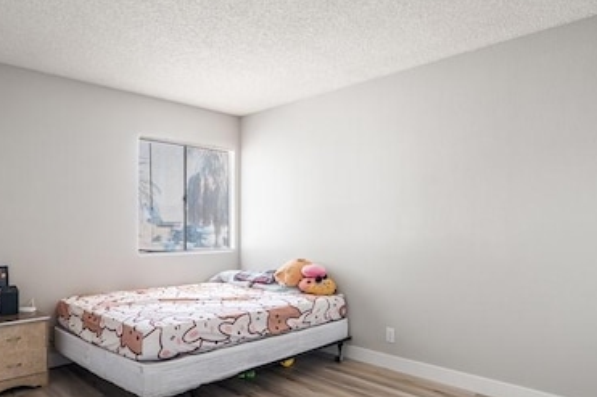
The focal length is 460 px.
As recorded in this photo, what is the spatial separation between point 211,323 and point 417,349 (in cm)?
180

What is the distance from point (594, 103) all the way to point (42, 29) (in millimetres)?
3679

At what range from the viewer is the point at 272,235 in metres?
5.18

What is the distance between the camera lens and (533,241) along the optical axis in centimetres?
339

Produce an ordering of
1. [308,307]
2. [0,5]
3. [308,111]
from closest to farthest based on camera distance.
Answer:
[0,5] → [308,307] → [308,111]

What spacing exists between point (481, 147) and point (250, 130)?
2.69 metres

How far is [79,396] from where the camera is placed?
3.20 meters

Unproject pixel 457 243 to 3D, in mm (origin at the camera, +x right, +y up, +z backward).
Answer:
(1235, -360, -3746)

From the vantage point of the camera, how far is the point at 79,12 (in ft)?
9.28

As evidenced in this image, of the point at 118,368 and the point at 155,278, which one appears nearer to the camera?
the point at 118,368

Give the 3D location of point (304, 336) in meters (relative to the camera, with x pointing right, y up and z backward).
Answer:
(0.04, -1.17, -3.88)

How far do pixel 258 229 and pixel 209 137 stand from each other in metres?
1.18

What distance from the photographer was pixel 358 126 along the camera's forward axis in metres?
4.42

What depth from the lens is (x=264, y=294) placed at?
169 inches

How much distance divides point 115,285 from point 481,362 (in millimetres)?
3250

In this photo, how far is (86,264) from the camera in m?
4.09

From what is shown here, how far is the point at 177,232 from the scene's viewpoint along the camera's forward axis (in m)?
5.19

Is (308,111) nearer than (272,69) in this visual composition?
No

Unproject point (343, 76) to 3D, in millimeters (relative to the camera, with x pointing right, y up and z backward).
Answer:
(383, 1084, -4223)

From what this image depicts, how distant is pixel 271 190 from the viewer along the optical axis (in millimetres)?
5198

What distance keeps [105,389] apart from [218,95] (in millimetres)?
2897

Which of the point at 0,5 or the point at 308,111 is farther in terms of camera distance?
the point at 308,111

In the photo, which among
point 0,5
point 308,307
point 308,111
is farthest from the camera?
point 308,111
